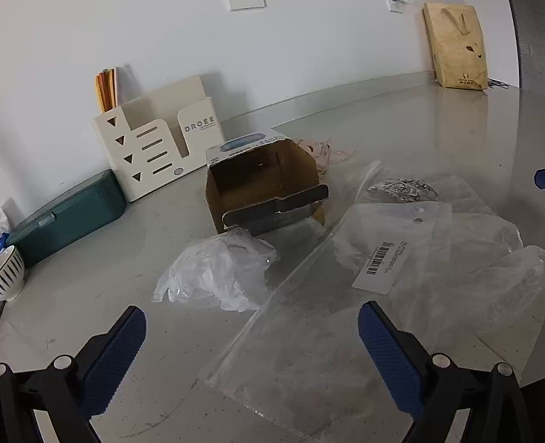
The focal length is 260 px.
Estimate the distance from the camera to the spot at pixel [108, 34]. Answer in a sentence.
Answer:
The range from the camera to the spot at pixel [108, 34] is 12.9 inches.
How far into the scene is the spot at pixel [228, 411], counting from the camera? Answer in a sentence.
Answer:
The camera's distance to the spot at pixel [228, 411] comes out to 5.0 inches.
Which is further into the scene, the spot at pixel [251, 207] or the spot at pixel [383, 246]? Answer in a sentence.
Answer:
Seen from the camera, of the spot at pixel [251, 207] and the spot at pixel [383, 246] the further one is the spot at pixel [383, 246].
